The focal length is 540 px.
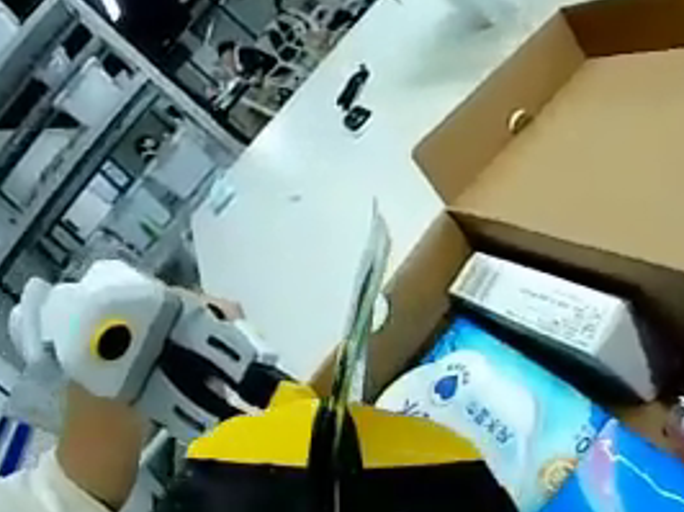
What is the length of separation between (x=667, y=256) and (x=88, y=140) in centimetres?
244.8

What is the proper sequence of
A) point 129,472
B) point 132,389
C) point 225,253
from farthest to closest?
point 225,253
point 129,472
point 132,389

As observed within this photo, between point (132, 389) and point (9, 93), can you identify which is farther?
point (9, 93)

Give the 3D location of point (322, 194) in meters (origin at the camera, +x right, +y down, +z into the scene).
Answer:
(-0.029, -0.094, 0.824)

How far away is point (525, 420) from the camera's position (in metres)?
0.21

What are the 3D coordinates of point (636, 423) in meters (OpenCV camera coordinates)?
(0.138, 0.085, 0.222)

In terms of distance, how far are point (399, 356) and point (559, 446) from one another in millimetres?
131

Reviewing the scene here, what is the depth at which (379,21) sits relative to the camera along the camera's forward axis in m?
1.48

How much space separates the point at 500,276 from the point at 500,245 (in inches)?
0.77

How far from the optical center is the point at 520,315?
0.24 metres

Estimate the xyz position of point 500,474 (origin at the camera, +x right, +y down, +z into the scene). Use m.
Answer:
(0.063, 0.090, 0.200)

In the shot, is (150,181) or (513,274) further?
(150,181)

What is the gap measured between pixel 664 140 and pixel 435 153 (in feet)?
0.44

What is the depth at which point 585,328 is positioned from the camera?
20.8cm

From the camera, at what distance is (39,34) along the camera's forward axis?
2.03 m

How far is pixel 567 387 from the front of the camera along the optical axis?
0.22 metres

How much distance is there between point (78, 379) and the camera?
265 millimetres

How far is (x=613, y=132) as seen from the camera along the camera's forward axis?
24.4cm

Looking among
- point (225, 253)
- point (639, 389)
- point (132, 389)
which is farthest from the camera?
point (225, 253)

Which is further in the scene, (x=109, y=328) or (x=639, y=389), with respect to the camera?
(x=109, y=328)

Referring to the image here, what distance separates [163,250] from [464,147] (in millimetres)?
2193

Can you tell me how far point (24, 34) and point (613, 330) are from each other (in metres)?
2.44

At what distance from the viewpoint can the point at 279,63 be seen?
195.43 inches
